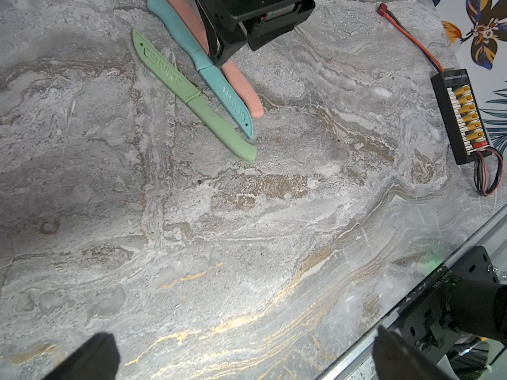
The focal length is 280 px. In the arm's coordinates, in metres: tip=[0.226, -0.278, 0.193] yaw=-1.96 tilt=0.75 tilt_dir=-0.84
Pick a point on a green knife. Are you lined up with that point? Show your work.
Green knife: at (169, 75)
Where the gripper would land if lowered vertically: (174, 286)
Gap right in the picture ~ -0.015 m
Gap up in the picture ~ 0.196 m
Picture right, in the arm's axes = (cos(yaw), sin(yaw)) = (cos(-1.96), sin(-1.96)) = (-0.379, -0.925)
Picture up, in the arm's axes = (-sin(yaw), cos(yaw)) = (0.925, -0.379)
Move = gap right * picture right + gap up * picture up = -0.015 * (-0.379, -0.925) + 0.196 * (0.925, -0.379) = (0.187, -0.060) m
Goal = tip + move = (0.226, -0.278) + (0.187, -0.060) = (0.413, -0.338) m
Distance to move = sqrt(0.187**2 + (-0.060)**2) = 0.196 m
Lined up (within 0.02 m)? 0.196 >= 0.02, so no
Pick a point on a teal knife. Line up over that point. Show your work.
Teal knife: at (158, 5)
Where the gripper would land if lowered vertically: (174, 286)
Gap right in the picture ~ -0.030 m
Gap up in the picture ~ 0.265 m
Picture right, in the arm's axes = (cos(yaw), sin(yaw)) = (cos(-1.96), sin(-1.96)) = (-0.379, -0.925)
Picture up, in the arm's axes = (-sin(yaw), cos(yaw)) = (0.925, -0.379)
Move = gap right * picture right + gap up * picture up = -0.030 * (-0.379, -0.925) + 0.265 * (0.925, -0.379) = (0.256, -0.073) m
Goal = tip + move = (0.226, -0.278) + (0.256, -0.073) = (0.482, -0.351) m
Distance to move = sqrt(0.256**2 + (-0.073)**2) = 0.266 m
Lined up before moving (within 0.02 m)? 0.266 >= 0.02, so no
